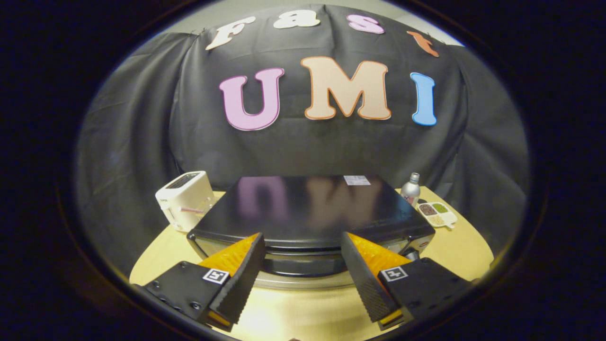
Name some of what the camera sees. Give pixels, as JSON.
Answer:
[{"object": "wooden table", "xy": [454, 251]}]

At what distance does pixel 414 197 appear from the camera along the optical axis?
37.7 centimetres

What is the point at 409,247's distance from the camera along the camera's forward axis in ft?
0.488

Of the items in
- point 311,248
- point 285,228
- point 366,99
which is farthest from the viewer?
point 366,99

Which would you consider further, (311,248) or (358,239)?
(311,248)

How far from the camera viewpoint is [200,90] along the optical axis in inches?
19.41

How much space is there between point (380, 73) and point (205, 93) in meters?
0.779

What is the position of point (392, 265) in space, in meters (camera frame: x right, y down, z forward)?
(0.057, 0.067, 0.073)

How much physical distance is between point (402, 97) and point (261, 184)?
0.666 m

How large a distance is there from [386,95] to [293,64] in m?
0.401

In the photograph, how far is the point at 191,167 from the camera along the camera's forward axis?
25.87 inches

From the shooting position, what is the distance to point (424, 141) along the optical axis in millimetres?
561

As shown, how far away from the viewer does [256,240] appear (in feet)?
0.408

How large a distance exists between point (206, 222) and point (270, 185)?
0.138 m

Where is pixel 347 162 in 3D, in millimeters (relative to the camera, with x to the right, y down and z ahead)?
(170, -67, 628)

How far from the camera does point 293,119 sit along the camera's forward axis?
0.559 meters

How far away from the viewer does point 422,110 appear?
0.493 meters

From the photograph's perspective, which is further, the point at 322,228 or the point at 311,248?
the point at 322,228
